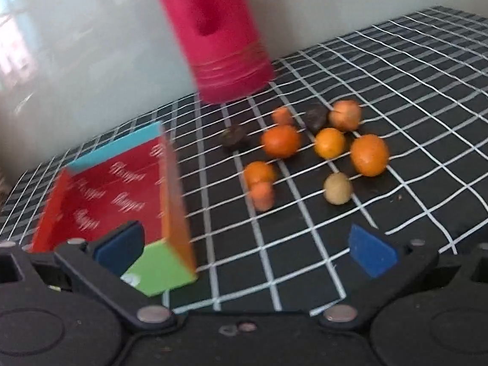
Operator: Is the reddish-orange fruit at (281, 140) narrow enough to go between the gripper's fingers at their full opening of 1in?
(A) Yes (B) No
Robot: B
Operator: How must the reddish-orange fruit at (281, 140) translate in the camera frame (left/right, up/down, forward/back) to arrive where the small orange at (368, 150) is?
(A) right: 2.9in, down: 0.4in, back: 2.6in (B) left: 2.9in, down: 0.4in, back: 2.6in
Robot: A
